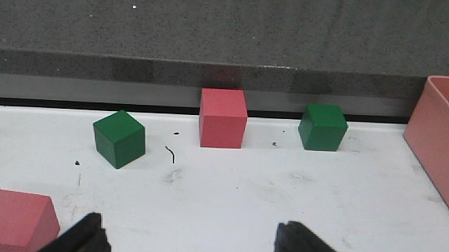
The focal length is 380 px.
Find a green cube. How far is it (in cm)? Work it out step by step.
Pixel: (119, 134)
Opposite edges: (109, 116), (132, 160)
Span in pixels = sqrt((132 - 109)**2 + (160 - 116)**2) = 50 px
Actual span ~ 6.5 cm
Distance = focal length * actual span / span in pixels = 380 * 6.5 / 50 = 49.4 cm
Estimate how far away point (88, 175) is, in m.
0.49
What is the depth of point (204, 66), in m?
0.53
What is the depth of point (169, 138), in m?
0.55
